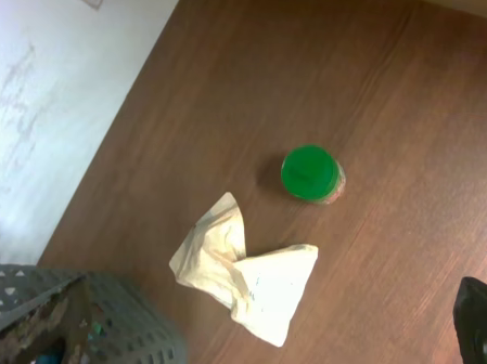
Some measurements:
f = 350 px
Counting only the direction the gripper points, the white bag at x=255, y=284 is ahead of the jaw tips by 28 centimetres.
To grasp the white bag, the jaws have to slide left.
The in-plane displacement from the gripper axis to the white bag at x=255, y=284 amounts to 3 centimetres to the left and 25 centimetres down.
